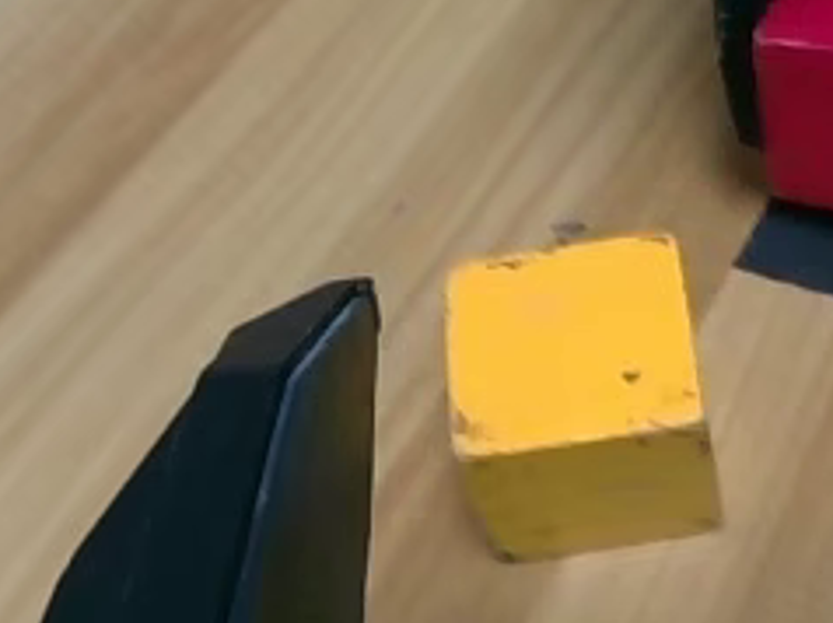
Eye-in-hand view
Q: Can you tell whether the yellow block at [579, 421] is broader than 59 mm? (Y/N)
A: N.
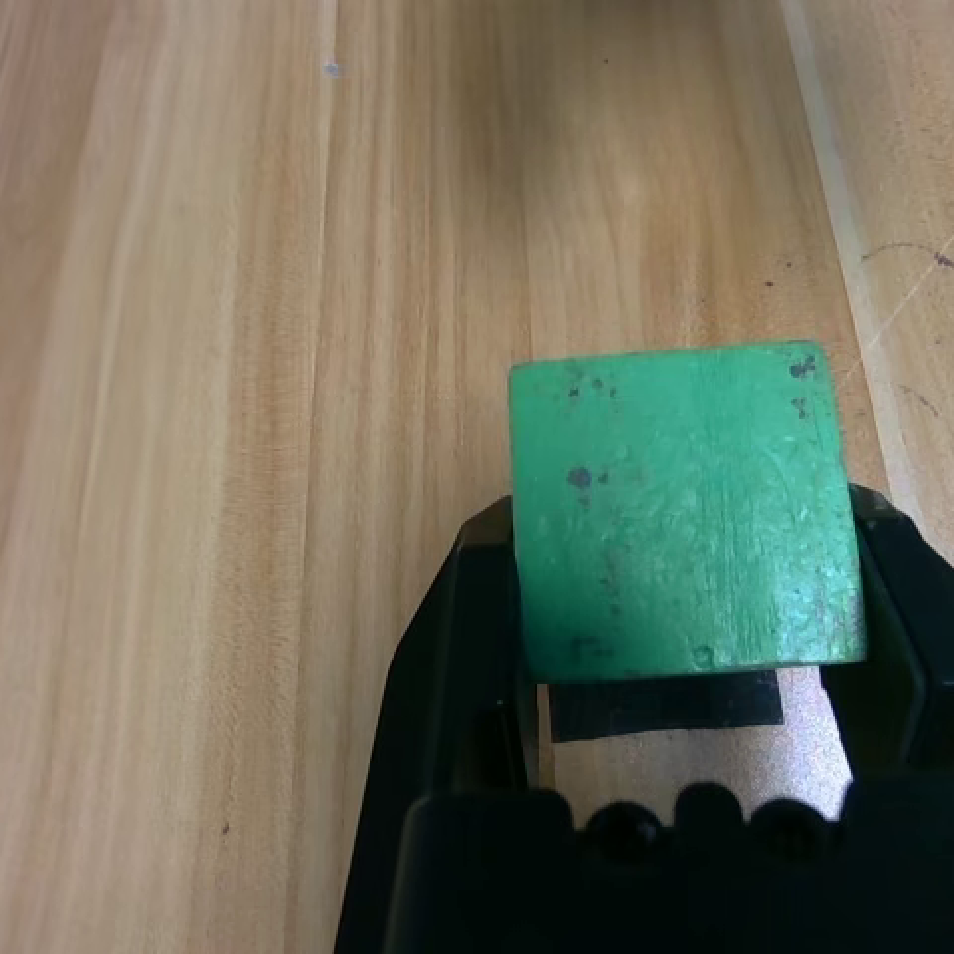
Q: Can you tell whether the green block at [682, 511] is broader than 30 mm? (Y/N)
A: Y.
